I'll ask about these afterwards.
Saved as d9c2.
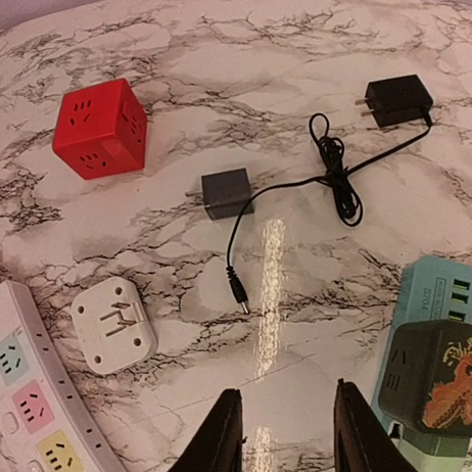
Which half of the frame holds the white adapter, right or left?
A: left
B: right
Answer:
A
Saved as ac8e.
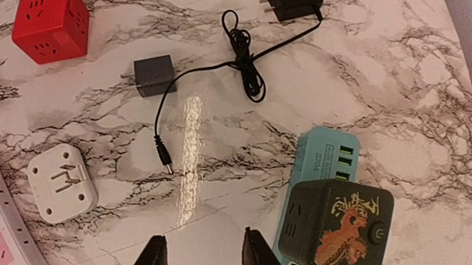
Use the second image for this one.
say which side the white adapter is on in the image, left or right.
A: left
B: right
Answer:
A
